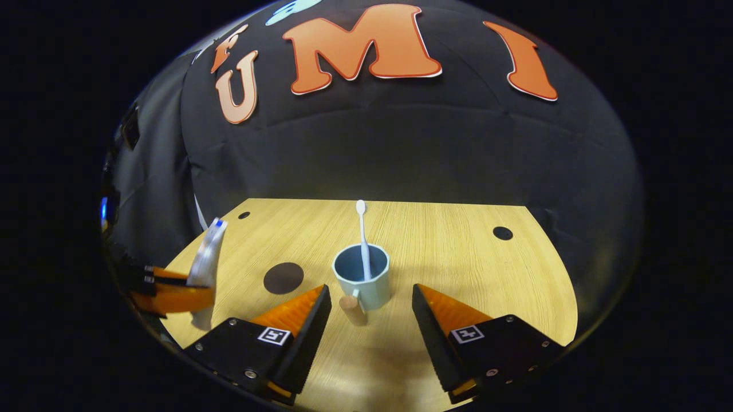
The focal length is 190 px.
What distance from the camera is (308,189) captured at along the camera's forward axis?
0.549 metres

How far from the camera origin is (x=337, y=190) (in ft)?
1.720

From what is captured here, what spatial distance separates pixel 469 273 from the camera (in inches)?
10.11

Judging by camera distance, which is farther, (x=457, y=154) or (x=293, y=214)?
(x=293, y=214)

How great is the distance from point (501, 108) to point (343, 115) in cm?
34.7

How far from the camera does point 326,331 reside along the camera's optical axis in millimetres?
201

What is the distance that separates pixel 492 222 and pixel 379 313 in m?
0.336

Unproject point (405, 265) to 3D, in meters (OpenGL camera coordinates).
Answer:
(0.066, -0.109, -0.304)

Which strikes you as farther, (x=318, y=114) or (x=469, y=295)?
(x=318, y=114)

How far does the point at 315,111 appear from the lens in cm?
36.6

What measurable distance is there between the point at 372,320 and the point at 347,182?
38.7 cm

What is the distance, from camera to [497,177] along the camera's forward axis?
34.8cm

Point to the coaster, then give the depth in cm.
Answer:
(284, 277), 30.4 cm

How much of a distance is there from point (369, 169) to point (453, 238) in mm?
269

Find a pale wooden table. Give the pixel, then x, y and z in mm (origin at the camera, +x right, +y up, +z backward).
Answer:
(458, 258), at (164, -97, -293)

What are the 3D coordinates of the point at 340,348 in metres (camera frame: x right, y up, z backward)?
(-0.036, -0.206, -0.174)

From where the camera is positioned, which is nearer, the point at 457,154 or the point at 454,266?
the point at 454,266

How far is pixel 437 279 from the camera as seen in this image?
264 millimetres

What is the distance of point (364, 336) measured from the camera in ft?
0.630
